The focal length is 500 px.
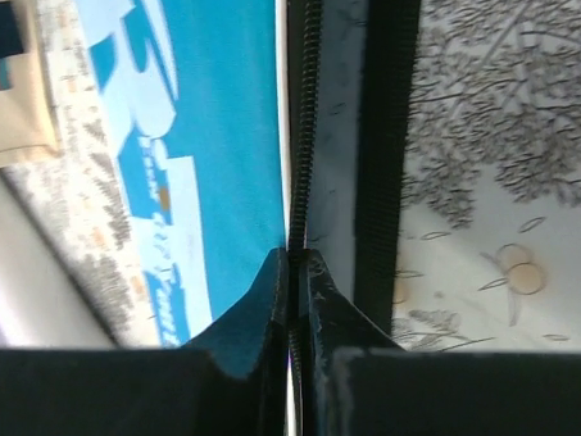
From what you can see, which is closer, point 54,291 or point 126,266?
point 126,266

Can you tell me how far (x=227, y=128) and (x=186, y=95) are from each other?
0.031m

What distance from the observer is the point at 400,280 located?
17.2 centimetres

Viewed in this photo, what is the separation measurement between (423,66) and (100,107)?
228mm

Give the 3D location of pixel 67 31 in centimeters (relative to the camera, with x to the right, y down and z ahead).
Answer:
(-14.1, -11.8, 31.3)

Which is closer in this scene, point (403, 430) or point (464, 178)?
point (403, 430)

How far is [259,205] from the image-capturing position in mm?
196

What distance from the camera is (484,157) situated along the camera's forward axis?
0.136m

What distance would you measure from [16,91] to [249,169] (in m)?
0.253

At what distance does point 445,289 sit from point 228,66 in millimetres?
111

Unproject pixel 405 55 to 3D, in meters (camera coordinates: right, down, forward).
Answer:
(0.034, -0.047, 0.144)

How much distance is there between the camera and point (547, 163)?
0.124 metres

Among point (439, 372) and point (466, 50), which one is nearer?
point (439, 372)

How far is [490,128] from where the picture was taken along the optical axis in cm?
13.2

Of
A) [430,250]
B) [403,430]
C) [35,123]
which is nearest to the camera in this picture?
[403,430]

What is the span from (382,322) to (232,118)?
9.5cm

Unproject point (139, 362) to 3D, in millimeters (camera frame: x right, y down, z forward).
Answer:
(-10, 10, 34)

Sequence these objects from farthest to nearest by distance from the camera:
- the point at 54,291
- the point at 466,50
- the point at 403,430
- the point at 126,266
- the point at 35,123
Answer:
the point at 54,291 > the point at 35,123 > the point at 126,266 > the point at 466,50 > the point at 403,430

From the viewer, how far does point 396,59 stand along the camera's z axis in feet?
0.480

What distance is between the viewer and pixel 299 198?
0.147 meters

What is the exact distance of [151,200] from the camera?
0.897ft

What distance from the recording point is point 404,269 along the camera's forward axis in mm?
169

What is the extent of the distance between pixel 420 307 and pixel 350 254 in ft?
0.099
